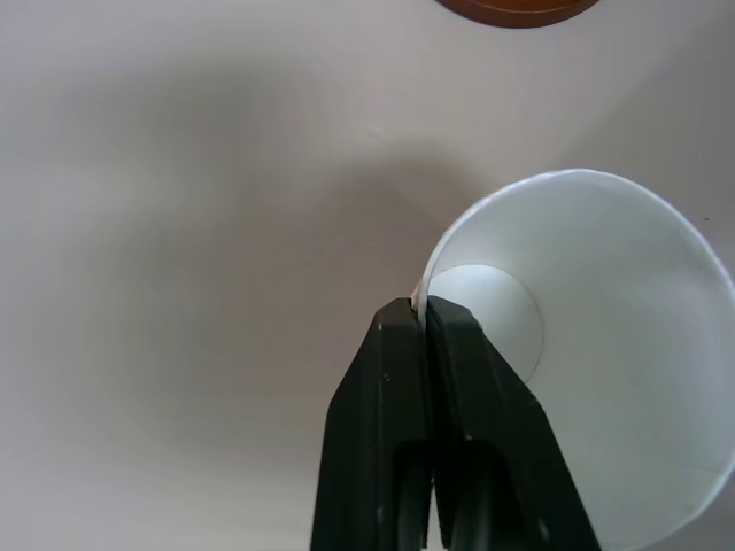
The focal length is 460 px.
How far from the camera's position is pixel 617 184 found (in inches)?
3.34

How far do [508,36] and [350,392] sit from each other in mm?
184

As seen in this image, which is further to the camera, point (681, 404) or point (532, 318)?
point (532, 318)

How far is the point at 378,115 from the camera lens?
19.0 centimetres

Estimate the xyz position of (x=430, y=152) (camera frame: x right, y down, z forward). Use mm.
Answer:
(26, -52, 189)

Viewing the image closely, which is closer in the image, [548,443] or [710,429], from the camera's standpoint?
[548,443]

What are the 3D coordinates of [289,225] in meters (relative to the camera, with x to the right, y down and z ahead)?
(-0.032, -0.021, 0.186)

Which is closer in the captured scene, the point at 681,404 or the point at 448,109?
the point at 681,404

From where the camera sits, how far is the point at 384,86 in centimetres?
19.0

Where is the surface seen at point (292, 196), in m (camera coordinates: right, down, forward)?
(-0.031, -0.033, 0.187)

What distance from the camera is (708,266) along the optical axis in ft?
0.303

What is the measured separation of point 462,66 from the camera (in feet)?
0.627

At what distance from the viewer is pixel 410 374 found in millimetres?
67

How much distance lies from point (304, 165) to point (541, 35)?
116 mm

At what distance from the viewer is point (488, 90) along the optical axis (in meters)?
0.191

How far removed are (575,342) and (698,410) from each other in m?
0.042

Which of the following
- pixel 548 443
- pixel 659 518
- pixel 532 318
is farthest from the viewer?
pixel 532 318

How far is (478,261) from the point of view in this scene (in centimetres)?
14.4

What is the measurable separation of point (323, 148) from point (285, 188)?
23 mm

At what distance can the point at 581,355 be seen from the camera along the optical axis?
0.131 metres

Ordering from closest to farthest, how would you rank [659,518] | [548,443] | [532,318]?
[548,443] → [659,518] → [532,318]

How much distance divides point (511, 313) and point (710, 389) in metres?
0.060

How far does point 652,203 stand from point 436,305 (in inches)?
1.82
